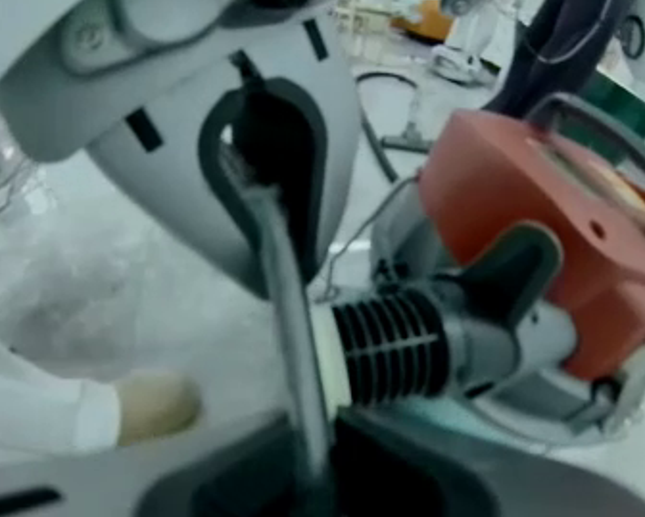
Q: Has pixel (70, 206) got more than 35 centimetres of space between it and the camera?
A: Yes
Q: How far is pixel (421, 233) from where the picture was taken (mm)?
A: 189 millimetres
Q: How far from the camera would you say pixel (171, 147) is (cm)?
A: 9.2 centimetres
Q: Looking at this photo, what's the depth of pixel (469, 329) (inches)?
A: 4.5 inches
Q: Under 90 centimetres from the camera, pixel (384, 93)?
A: No
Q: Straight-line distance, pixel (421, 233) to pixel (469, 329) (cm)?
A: 8.9 centimetres
